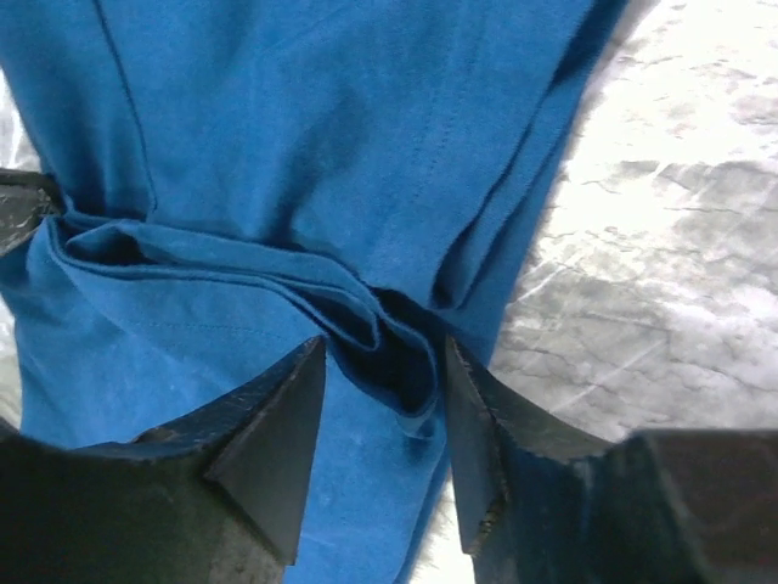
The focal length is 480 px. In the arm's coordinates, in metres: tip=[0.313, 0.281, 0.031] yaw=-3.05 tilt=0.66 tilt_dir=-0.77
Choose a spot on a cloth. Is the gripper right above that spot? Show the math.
Cloth: at (282, 173)
Where the gripper would land: (381, 348)
Gap right in the image ≈ -0.029 m
Gap up in the image ≈ 0.052 m
Image right, in the arm's axes = (cos(yaw), sin(yaw)) = (cos(-3.05), sin(-3.05)) = (-0.996, -0.091)
Image up, in the arm's axes = (-sin(yaw), cos(yaw)) = (0.091, -0.996)
Move = gap right * image right + gap up * image up = -0.029 * (-0.996, -0.091) + 0.052 * (0.091, -0.996) = (0.034, -0.049) m
New position = tip + move = (0.313, 0.281) + (0.034, -0.049) = (0.347, 0.232) m
Length of the move = sqrt(0.034^2 + (-0.049)^2) = 0.060 m
Lined up (within 0.02 m)? 0.060 >= 0.02, so no
